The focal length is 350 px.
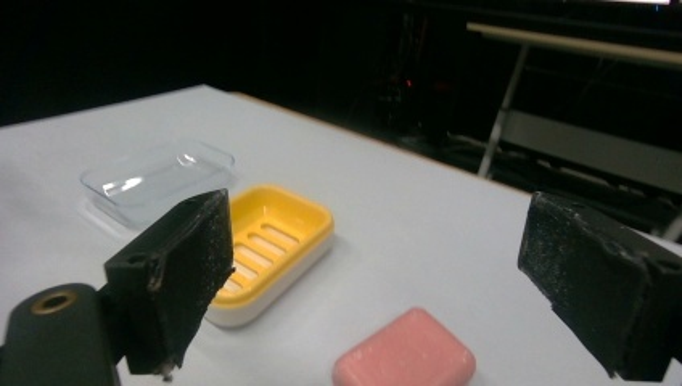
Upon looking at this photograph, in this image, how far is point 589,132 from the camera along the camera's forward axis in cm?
155.5

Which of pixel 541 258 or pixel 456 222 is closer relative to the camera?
pixel 541 258

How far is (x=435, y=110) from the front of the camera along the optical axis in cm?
185.5

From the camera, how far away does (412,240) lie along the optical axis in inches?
13.57

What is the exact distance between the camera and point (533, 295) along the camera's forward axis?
295mm

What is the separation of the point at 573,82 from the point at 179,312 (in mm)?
1932

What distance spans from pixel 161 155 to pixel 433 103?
1.632 metres

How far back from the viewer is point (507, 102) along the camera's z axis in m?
1.586

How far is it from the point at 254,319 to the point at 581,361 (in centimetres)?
23.4

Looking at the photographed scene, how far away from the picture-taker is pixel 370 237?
1.122 feet

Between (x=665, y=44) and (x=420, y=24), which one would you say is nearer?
(x=665, y=44)

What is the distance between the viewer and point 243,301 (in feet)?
0.744

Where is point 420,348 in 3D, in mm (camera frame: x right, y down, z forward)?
(49, 93, 210)

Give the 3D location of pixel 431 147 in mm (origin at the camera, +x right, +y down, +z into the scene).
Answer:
(513, -260, 1941)

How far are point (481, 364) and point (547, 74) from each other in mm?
1781

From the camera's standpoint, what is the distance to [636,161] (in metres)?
1.485

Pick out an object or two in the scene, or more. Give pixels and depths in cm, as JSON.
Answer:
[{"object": "yellow dish", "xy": [267, 242], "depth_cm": 30.9}, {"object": "pink soap", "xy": [402, 359], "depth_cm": 20.3}]

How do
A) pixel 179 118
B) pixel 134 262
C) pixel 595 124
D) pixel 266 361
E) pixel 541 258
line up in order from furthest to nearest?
pixel 595 124 → pixel 179 118 → pixel 266 361 → pixel 541 258 → pixel 134 262
